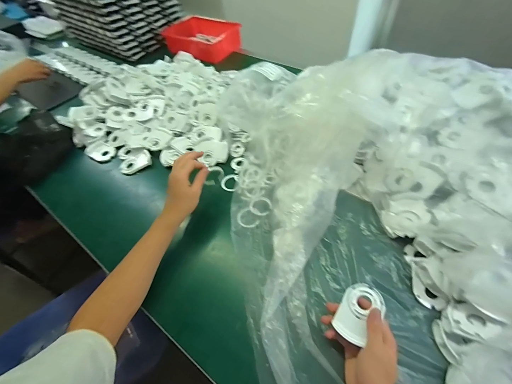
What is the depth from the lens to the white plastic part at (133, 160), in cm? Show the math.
Opposite edges: (119, 169), (149, 153)
Real span across the line of sight: about 9.4 cm
Span in pixels = sqrt((149 - 119)^2 + (169 - 153)^2) = 34 px
Focal length: about 250 px
Distance from the camera = focal length * real span / span in pixels = 250 * 9.4 / 34 = 69.1 cm
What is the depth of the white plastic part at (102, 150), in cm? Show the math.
Opposite edges: (88, 145), (112, 158)
Real span across the line of sight: about 7.9 cm
Span in pixels = sqrt((112 - 88)^2 + (158 - 145)^2) = 27 px
Distance from the camera = focal length * real span / span in pixels = 250 * 7.9 / 27 = 73.1 cm
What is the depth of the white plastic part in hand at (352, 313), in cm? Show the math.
Opposite edges: (374, 288), (345, 339)
Real span across the line of sight: about 8.8 cm
Span in pixels = sqrt((374 - 345)^2 + (339 - 288)^2) = 59 px
Distance from the camera = focal length * real span / span in pixels = 250 * 8.8 / 59 = 37.3 cm
